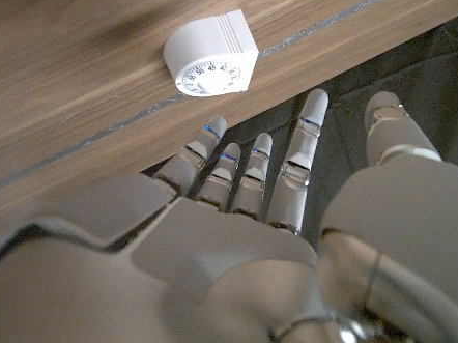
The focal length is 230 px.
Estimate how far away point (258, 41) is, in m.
0.293
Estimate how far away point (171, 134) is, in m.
0.444
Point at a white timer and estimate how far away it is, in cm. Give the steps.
Position in the image: (210, 65)
Edge pixels: (168, 68), (256, 46)
Span in the image = √((256 - 168)² + (68 - 46)²) = 91 px
True span ≈ 9.1 cm
Distance = focal length × true span / span in the image = 230 × 9.1 / 91 = 23.0 cm
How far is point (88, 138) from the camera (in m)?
0.323
